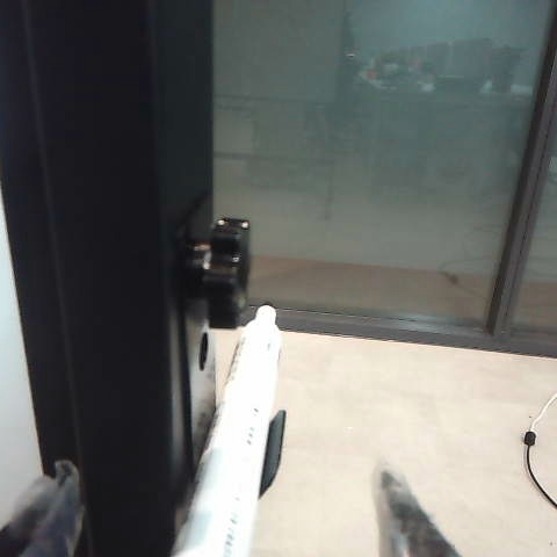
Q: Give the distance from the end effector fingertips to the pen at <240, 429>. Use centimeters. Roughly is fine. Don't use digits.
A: three centimetres
